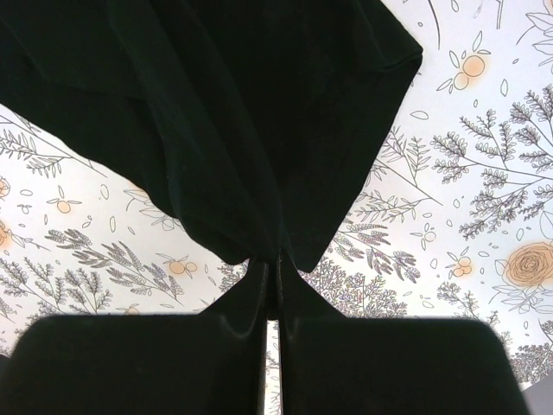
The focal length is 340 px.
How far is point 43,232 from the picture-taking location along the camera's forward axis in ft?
0.802

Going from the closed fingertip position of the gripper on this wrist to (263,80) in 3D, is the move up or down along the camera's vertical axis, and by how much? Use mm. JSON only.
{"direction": "up", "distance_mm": 94}

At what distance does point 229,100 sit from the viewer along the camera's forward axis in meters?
0.187

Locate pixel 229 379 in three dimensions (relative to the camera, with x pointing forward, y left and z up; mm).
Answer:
(46, 6, -23)

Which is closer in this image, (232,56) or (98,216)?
(232,56)

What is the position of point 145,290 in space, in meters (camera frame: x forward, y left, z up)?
(0.265, 0.103, -0.062)

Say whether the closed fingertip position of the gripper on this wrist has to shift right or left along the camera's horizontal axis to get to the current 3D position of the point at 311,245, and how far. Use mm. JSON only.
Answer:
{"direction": "right", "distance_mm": 26}

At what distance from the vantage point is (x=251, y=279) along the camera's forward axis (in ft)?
0.346

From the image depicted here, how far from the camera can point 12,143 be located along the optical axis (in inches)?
8.56

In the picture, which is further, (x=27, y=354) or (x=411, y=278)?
(x=411, y=278)

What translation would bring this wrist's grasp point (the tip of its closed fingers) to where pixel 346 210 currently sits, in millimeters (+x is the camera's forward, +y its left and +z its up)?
(84, -49, 20)

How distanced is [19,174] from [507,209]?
1.102 feet

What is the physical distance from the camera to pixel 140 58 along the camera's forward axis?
176 millimetres

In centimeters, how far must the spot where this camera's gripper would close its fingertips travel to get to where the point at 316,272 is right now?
11.6

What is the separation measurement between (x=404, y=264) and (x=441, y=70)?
0.134m

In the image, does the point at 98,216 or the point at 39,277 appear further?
the point at 39,277

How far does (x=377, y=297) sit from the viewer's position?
0.874 feet

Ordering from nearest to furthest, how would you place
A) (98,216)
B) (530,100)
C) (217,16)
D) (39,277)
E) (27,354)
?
(27,354) < (217,16) < (530,100) < (98,216) < (39,277)

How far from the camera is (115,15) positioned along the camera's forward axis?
0.567 ft

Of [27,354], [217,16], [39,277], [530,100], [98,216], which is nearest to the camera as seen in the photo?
[27,354]

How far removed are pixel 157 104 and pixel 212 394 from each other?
176 millimetres

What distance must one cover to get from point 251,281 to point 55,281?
0.757 feet

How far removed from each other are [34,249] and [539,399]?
0.456m

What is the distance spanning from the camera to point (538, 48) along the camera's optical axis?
19.3cm

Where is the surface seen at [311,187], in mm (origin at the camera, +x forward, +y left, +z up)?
(224, -23, 16)

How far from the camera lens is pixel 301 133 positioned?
210 millimetres

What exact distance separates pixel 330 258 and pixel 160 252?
12.6cm
